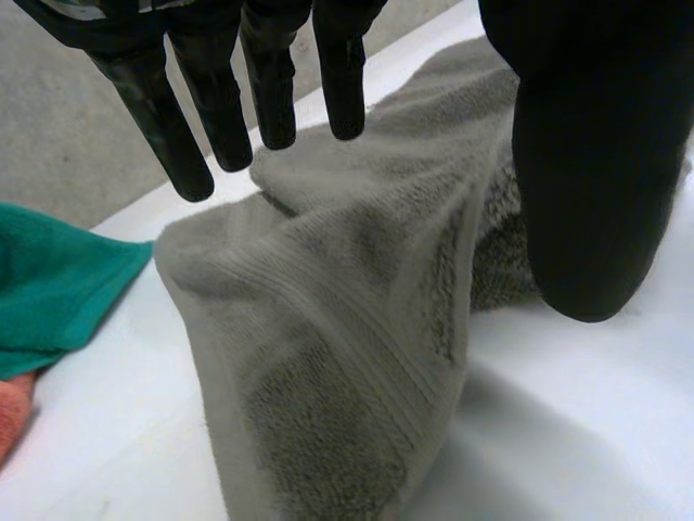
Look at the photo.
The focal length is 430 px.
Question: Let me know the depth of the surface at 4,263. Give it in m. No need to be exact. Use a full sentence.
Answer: From the lens, the surface at 4,263 is about 0.36 m away.

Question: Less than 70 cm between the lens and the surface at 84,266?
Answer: Yes.

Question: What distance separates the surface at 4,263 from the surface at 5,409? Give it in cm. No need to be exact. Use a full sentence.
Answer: The Euclidean distance from the surface at 4,263 to the surface at 5,409 measures 16 cm.

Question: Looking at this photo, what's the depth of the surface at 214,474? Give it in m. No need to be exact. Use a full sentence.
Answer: Measured from the camera, the surface at 214,474 is 0.19 m away.

